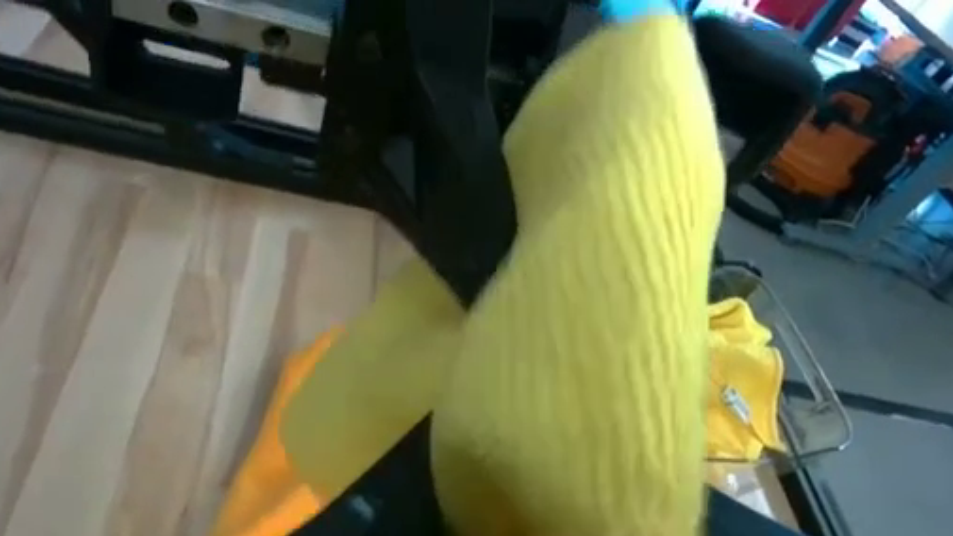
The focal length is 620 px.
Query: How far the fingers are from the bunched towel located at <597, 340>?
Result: roughly 42 millimeters
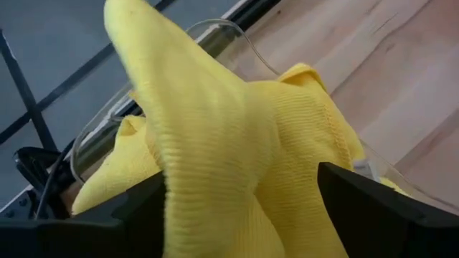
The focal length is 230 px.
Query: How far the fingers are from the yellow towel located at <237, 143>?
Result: roughly 21 millimeters
